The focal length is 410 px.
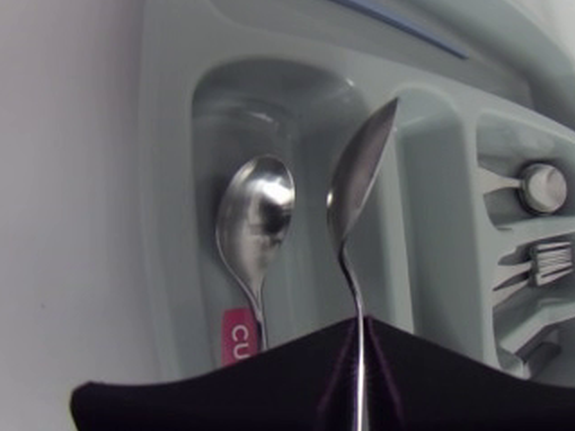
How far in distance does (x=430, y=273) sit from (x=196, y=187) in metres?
0.100

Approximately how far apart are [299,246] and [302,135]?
3.8 centimetres

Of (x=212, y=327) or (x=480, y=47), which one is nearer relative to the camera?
(x=212, y=327)

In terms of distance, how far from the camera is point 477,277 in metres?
0.147

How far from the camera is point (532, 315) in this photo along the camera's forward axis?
23.0cm

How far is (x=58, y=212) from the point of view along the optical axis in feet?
0.340

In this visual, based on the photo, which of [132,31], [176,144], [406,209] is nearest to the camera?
[176,144]

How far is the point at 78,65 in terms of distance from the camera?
108 mm

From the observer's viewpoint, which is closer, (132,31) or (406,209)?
(132,31)

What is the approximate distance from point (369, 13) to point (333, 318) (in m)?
0.151

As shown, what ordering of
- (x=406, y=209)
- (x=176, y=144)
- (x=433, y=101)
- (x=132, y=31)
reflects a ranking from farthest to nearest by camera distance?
(x=406, y=209) > (x=433, y=101) > (x=132, y=31) > (x=176, y=144)

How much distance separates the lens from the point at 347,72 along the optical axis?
4.70 inches

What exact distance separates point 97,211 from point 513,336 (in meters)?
0.221

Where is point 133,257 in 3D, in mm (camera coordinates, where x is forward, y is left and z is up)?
(116, 46, -12)

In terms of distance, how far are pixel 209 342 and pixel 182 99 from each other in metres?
0.057

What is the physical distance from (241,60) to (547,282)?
301 mm

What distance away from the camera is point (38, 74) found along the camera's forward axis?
0.331 feet

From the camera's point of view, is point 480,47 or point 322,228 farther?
point 480,47

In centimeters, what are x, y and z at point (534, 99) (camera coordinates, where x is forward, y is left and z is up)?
(31.5, -22.3, 11.0)

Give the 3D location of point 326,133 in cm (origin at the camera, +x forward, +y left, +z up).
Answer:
(13.2, -1.2, 2.7)

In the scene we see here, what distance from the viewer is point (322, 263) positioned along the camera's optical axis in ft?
0.447

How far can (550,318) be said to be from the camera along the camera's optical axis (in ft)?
0.791

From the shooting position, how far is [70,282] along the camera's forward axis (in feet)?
0.340
